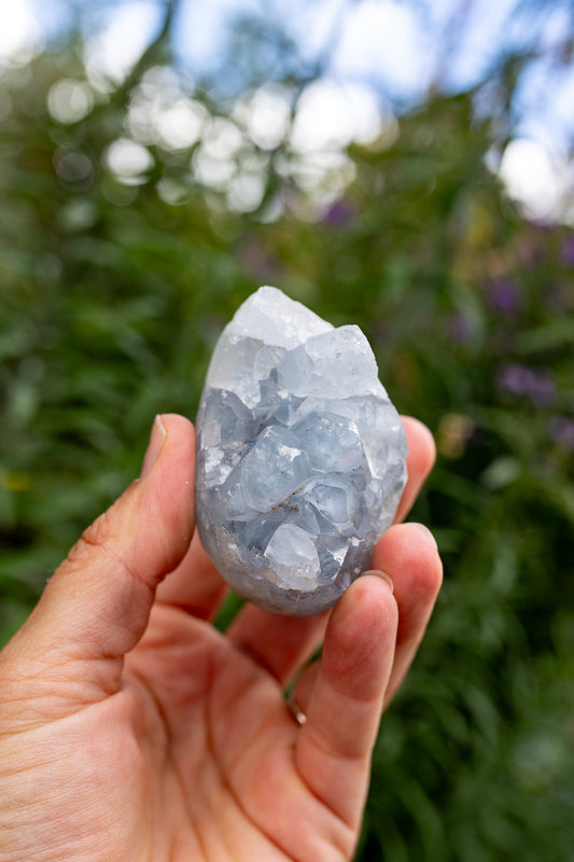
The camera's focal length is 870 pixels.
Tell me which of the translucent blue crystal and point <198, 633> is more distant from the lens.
Given the translucent blue crystal and point <198, 633>, the farther one from the lens is point <198, 633>.
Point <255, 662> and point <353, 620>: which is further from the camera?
Ranking point <255, 662> and point <353, 620> by depth, the farther comes out as point <255, 662>.
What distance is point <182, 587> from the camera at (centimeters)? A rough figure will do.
Measured from the camera, point <182, 587> is 24 cm away.
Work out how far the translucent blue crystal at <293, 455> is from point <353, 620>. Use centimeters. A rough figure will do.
The translucent blue crystal at <293, 455> and point <353, 620> sit about 4 cm from each other.
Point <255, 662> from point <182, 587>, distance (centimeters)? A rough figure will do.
Between point <255, 662> and point <182, 587>, the distance is 3 cm.
